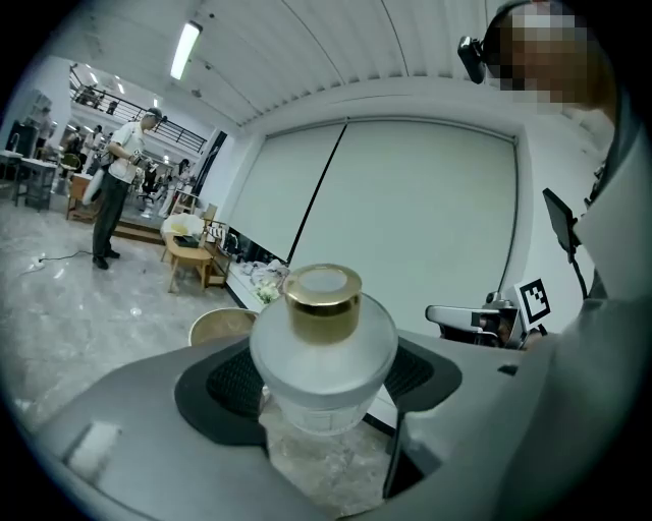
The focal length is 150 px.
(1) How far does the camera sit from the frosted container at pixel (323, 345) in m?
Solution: About 0.05 m
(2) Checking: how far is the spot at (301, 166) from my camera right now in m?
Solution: About 1.77 m
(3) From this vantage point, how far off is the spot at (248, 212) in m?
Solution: About 2.23 m
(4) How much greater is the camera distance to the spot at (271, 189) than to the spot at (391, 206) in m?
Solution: About 0.82 m
